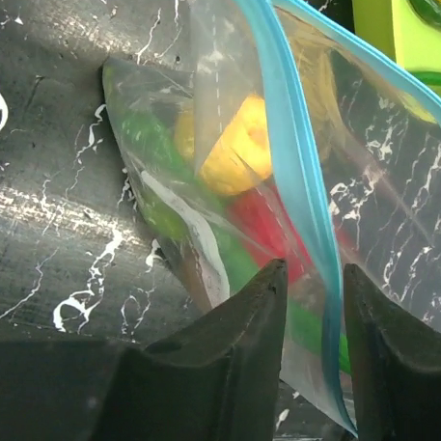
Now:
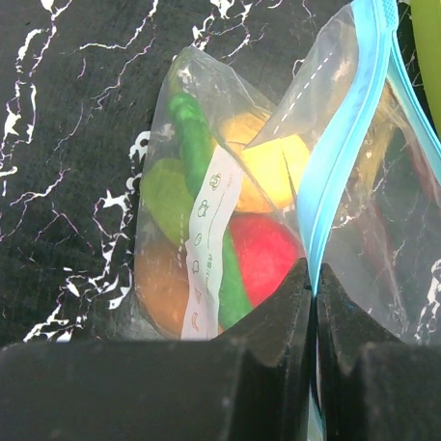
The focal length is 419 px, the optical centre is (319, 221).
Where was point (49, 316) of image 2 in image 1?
out of view
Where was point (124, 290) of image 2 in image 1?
out of view
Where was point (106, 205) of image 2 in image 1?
out of view
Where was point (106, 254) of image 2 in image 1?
out of view
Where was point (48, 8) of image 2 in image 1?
out of view
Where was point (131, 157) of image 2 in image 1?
out of view
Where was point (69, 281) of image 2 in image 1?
out of view
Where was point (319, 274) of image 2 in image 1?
moved
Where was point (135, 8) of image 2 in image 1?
out of view
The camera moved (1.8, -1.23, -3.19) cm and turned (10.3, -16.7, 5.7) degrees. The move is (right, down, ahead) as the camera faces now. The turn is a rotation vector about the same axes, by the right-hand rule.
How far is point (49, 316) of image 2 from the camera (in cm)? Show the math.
In image 1: out of view, so can't triangulate
Estimated depth ~ 32.3 cm
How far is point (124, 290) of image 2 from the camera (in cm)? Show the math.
In image 1: out of view, so can't triangulate
Estimated depth ~ 34.2 cm
